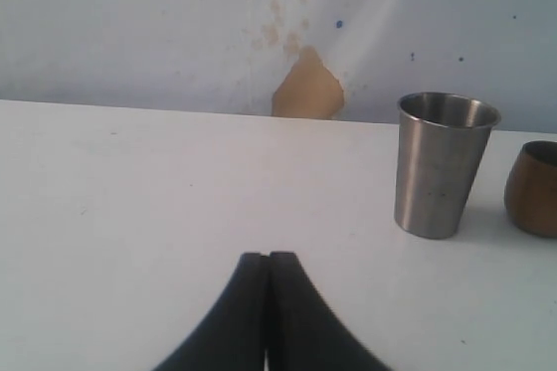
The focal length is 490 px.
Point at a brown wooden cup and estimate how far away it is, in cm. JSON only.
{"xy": [543, 183], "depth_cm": 45.6}
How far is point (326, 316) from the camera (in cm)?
8.5
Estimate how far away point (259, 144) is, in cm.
67.1
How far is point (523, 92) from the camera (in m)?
0.759
